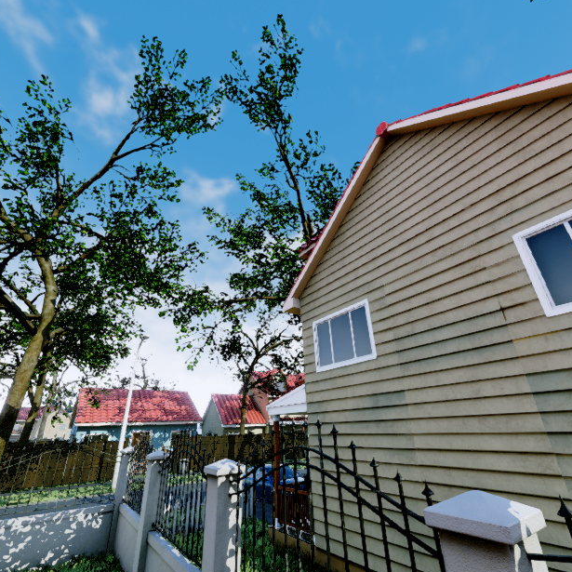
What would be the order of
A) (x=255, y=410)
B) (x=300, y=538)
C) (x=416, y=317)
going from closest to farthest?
(x=416, y=317), (x=300, y=538), (x=255, y=410)

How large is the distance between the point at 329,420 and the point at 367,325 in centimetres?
249

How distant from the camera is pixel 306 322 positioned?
344 inches

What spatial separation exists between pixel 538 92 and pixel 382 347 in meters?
5.07

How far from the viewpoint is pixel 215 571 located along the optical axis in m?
3.41

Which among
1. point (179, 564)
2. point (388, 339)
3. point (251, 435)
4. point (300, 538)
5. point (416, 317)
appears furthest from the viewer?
point (251, 435)

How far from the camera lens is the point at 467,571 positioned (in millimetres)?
1503

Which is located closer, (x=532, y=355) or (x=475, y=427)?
(x=532, y=355)

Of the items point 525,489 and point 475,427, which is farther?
point 475,427

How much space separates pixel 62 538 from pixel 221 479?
7.11 meters

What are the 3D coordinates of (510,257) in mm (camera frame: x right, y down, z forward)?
(3591, -458, 4801)

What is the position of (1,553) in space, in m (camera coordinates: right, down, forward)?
(-6.53, 6.15, 6.75)

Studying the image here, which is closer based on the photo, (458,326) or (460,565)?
(460,565)

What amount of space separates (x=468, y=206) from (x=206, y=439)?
86.5 ft

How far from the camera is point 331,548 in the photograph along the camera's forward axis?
20.6 feet

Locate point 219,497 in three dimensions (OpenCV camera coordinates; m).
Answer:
(-0.83, 2.66, 3.72)

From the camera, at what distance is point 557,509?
3.74m

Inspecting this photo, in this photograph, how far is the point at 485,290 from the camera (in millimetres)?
4984

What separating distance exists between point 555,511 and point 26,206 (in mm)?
13589

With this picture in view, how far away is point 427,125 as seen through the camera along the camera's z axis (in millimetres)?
6595

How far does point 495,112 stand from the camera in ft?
18.1

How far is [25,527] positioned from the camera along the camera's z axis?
7105 mm

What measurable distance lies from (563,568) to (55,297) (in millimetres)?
15229
